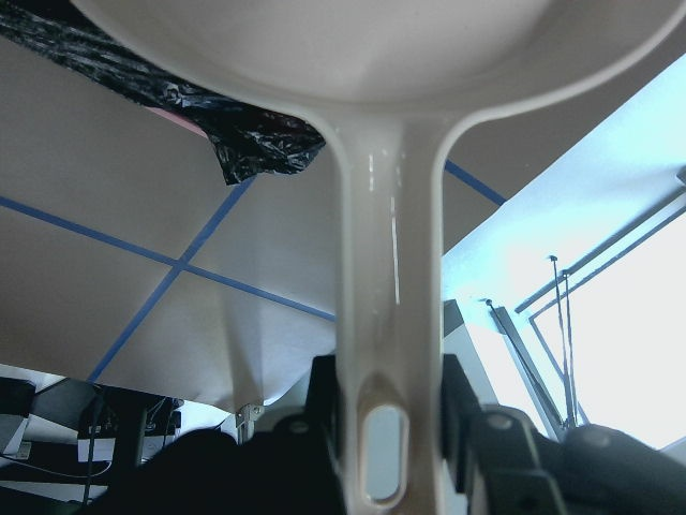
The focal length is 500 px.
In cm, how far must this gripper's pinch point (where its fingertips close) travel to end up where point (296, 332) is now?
46.0

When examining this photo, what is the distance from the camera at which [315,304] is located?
57.6cm

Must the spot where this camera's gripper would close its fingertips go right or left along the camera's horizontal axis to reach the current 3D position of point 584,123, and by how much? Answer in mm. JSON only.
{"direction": "right", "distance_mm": 203}

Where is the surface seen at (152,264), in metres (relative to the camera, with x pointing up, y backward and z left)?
(-0.008, -0.490, 0.194)

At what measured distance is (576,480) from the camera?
0.098 meters

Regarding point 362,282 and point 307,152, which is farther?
point 307,152

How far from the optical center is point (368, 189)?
0.476 feet

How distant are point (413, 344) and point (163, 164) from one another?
33.8 centimetres

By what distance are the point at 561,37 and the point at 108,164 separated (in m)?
0.352

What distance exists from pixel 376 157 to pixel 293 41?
2.81 inches

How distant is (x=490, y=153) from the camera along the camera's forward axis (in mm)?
466

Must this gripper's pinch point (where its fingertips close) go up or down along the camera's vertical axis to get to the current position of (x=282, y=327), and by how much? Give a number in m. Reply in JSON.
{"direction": "down", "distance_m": 0.046}

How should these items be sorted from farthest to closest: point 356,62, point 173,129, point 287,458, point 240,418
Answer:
point 240,418
point 173,129
point 356,62
point 287,458

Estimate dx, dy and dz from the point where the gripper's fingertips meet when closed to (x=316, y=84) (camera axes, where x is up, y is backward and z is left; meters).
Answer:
(0.104, -0.031, 0.025)

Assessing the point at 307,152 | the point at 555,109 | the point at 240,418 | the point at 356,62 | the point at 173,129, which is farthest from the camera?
the point at 240,418

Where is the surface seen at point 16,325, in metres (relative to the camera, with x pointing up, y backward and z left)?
(-0.072, -0.516, 0.346)

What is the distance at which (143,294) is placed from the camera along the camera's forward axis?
1.696 feet

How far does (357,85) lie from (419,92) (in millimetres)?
24

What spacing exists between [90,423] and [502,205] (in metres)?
0.657

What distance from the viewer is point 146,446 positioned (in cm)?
72.9

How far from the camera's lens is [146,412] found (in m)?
0.712

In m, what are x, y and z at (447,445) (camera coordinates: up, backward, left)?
(-0.052, -0.138, -0.026)

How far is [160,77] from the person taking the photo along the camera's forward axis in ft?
0.858

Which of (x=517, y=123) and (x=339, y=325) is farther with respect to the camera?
(x=517, y=123)

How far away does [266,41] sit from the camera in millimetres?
186

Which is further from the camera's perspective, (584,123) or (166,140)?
(584,123)

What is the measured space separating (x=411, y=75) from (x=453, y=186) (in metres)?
0.300
